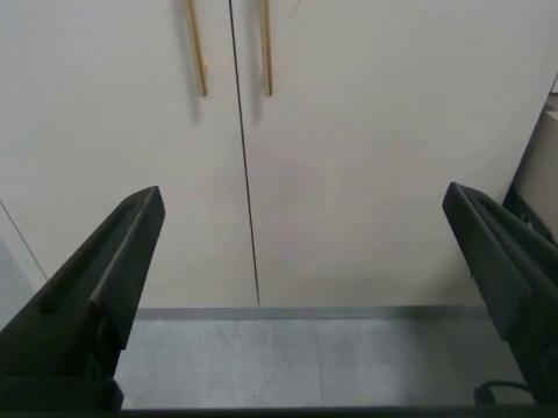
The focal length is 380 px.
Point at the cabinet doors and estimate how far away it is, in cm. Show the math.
Position in the image: (373, 151)
Edge pixels: (247, 153), (522, 153)
Size in pixels = 522 - 247 = 275 px
True size: about 40.2 cm
Distance from the camera = focal length * true size / size in pixels = 380 * 40.2 / 275 = 55.5 cm
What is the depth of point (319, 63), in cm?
46.5
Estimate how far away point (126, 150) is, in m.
0.54
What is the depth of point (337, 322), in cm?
83.5
